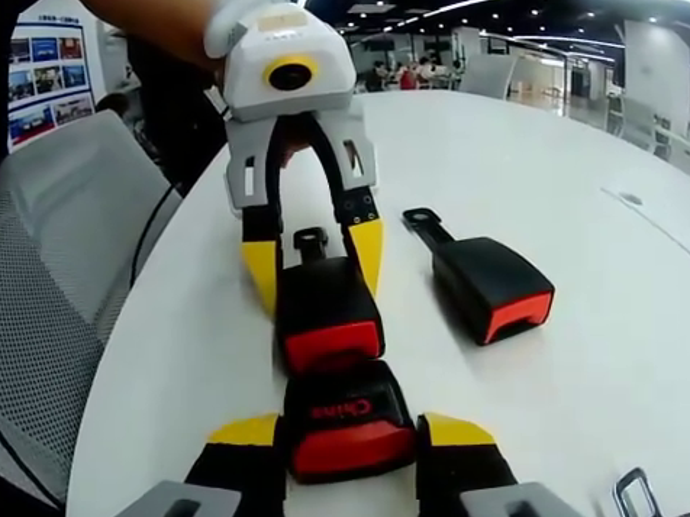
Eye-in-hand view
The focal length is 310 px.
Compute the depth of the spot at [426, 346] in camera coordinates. 0.161 m
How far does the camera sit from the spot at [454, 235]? 0.255 m
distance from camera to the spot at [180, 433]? 0.126 m
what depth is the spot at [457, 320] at 0.175 m
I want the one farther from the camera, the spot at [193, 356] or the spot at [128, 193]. The spot at [128, 193]
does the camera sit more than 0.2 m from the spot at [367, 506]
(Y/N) N
